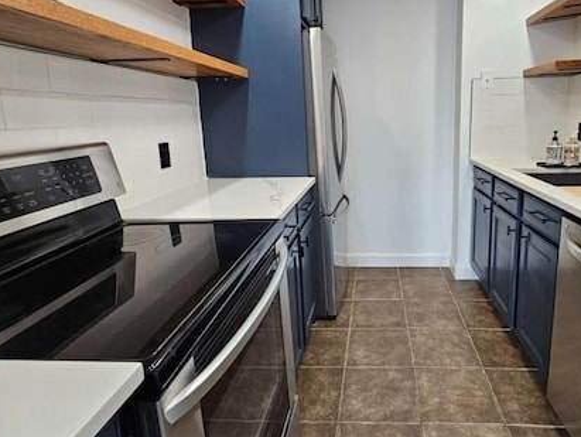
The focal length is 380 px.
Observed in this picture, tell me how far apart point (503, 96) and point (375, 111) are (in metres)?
0.95

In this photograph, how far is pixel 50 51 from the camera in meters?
1.30

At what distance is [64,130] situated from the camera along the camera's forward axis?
1.37 meters

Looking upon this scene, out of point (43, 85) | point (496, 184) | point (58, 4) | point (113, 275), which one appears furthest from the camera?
point (496, 184)

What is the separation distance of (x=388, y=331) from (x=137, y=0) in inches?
85.0

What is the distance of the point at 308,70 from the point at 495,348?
6.09 feet

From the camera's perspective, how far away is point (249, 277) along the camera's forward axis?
3.59 feet

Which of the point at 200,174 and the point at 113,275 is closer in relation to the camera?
the point at 113,275

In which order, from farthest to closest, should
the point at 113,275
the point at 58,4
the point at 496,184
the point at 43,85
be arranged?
the point at 496,184 > the point at 43,85 > the point at 113,275 > the point at 58,4

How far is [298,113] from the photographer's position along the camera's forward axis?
2.16 meters

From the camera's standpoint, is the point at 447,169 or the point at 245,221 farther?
the point at 447,169

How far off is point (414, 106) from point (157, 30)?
6.14 ft

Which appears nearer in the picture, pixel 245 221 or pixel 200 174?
pixel 245 221

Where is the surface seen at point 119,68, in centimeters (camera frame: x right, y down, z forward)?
(-68, -62, 163)

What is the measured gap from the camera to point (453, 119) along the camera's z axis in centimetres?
281

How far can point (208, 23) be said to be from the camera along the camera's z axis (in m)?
2.18

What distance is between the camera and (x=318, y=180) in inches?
87.4

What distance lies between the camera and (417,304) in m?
2.58

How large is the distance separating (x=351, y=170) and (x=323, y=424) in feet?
6.23

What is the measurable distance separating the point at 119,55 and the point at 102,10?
307mm

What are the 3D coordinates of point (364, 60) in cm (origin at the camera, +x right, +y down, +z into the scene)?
(58, -124, 282)

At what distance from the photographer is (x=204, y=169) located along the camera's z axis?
2386mm

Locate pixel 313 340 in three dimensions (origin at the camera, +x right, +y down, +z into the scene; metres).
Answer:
(0.15, 0.70, 2.34)
